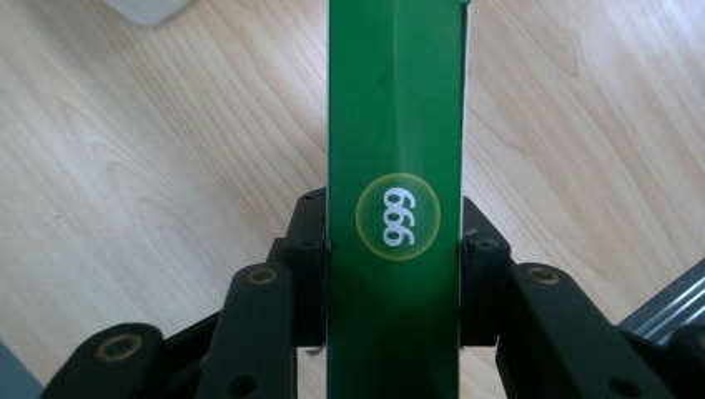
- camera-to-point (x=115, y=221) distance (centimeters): 23.1
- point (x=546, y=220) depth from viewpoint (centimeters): 25.3
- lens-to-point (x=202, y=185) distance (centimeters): 23.3
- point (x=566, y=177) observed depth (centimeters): 25.2
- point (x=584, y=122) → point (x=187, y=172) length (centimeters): 27.1
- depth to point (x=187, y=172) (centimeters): 23.2
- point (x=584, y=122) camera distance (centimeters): 25.0
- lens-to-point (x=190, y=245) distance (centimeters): 23.5
